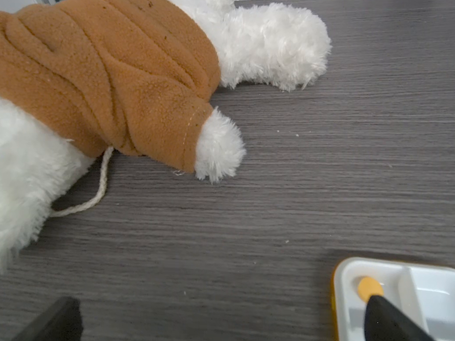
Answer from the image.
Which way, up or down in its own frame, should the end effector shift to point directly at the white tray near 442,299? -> Down.
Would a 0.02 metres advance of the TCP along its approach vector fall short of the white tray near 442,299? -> Yes.
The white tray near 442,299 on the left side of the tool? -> No.
